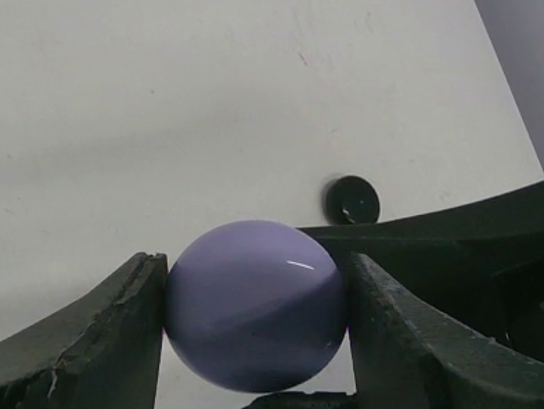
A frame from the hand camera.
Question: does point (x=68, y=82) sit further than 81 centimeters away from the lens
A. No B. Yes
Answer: A. No

